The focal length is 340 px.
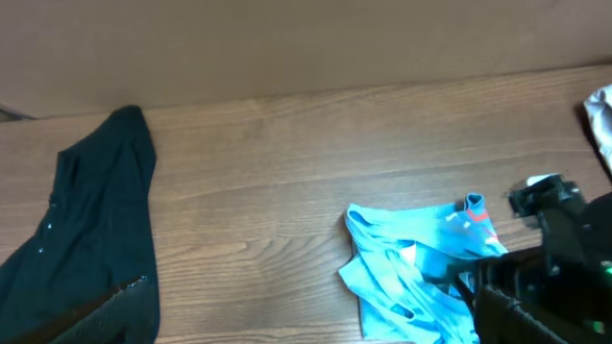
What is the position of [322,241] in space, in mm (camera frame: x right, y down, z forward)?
(25, 104, 508)

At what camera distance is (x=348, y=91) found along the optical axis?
598mm

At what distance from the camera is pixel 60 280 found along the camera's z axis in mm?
490

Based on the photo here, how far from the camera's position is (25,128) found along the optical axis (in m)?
0.61

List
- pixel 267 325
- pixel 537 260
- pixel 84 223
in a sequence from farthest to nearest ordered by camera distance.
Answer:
pixel 84 223
pixel 267 325
pixel 537 260

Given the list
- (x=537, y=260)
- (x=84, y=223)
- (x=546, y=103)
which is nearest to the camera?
(x=537, y=260)

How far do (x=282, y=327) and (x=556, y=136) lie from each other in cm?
53.1

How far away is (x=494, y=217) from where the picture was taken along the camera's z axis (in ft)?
1.65

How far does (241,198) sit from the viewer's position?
0.54m

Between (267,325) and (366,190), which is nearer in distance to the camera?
(267,325)

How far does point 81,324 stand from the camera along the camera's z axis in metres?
0.07

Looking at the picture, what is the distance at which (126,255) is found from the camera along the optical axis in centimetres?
50.4

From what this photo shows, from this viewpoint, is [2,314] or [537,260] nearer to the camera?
[537,260]

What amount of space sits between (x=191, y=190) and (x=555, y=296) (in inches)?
19.16

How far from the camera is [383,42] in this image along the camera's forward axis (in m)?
0.48

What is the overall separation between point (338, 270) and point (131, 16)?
1.376 ft

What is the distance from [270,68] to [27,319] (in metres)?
0.50

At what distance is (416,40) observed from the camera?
482mm

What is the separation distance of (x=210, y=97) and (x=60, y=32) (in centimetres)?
22.2

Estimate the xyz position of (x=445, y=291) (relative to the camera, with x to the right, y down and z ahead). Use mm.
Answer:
(183, 156, 433)

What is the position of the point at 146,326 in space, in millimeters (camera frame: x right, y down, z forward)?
(-44, 43, 94)

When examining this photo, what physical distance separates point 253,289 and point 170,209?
0.609 ft

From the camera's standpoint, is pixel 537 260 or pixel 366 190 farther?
pixel 366 190
